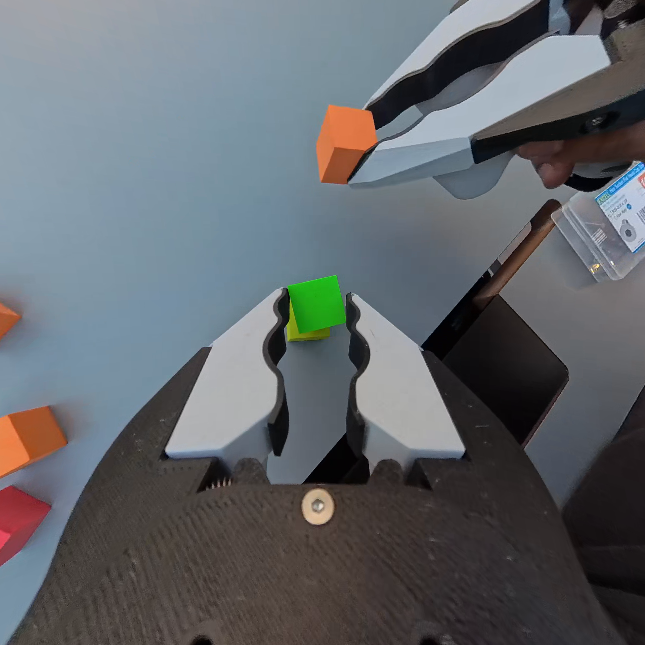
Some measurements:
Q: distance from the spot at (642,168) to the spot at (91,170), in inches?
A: 18.2 in
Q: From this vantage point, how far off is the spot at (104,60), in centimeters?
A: 19.0 cm
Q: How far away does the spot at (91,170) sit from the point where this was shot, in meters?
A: 0.179 m
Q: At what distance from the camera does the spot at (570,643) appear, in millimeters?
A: 36 mm
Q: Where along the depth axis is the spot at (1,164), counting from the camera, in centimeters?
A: 16.9 cm
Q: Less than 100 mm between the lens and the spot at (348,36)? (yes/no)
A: no
